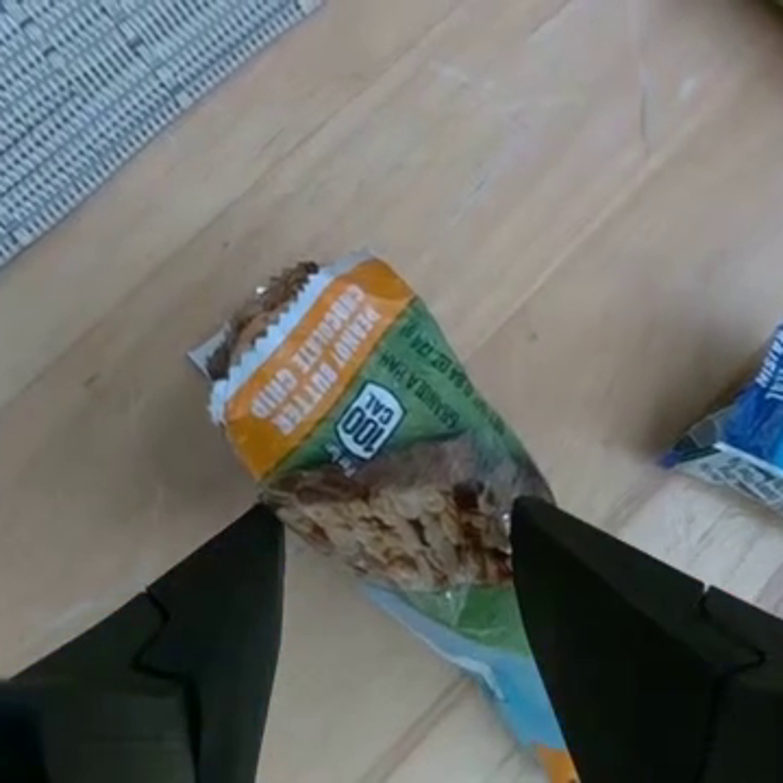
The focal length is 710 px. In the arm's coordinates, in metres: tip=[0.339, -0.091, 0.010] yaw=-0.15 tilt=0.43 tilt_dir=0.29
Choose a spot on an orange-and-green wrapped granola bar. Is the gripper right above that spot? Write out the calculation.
Orange-and-green wrapped granola bar: at (355, 425)
Going straight down, the gripper lands at: (392, 520)
Error right in the picture ≈ -0.008 m
Error up in the picture ≈ 0.017 m
Picture right, in the arm's axes = (cos(yaw), sin(yaw)) = (cos(-0.15), sin(-0.15)) = (0.989, -0.149)
Picture up, in the arm's axes = (-sin(yaw), cos(yaw)) = (0.149, 0.989)
Move = error right × picture right + error up × picture up = -0.008 × (0.989, -0.149) + 0.017 × (0.149, 0.989) = (-0.005, 0.018) m
Target = tip + move = (0.339, -0.091) + (-0.005, 0.018) = (0.334, -0.073) m
Distance to move = √((-0.005)² + 0.018²) = 0.019 m
Lined up (within 0.02 m)? 0.019 < 0.02, so yes
